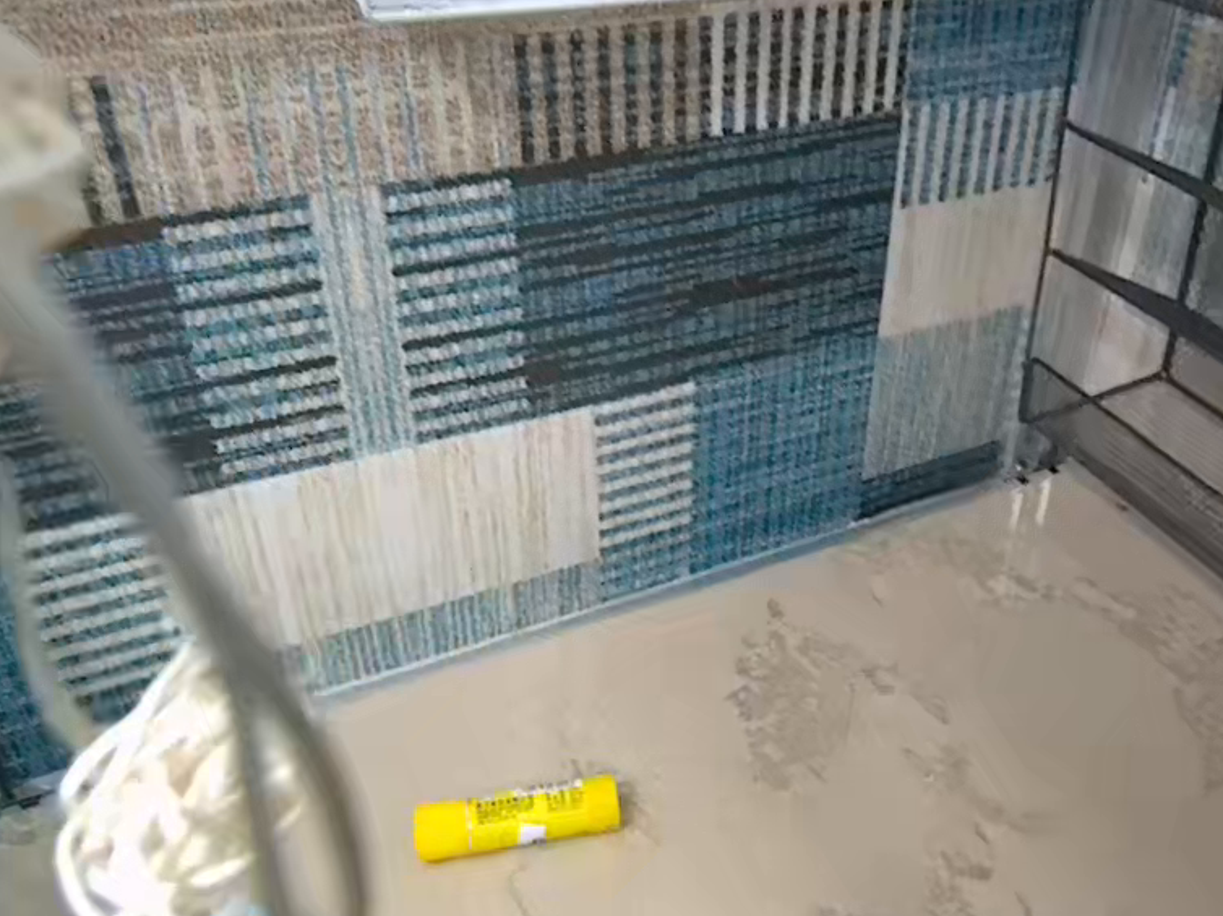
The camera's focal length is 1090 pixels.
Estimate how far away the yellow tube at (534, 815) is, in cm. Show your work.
Actual span ≈ 10.0 cm
Endpoints: (413, 836), (620, 801)
Span in the image = √((620 − 413)² + (836 − 801)²) = 210 px
Depth = focal length × actual span ÷ span in the image = 1090 × 10.0 ÷ 210 = 51.9 cm
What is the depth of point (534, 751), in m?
0.59
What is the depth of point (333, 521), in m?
0.64
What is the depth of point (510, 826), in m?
0.53
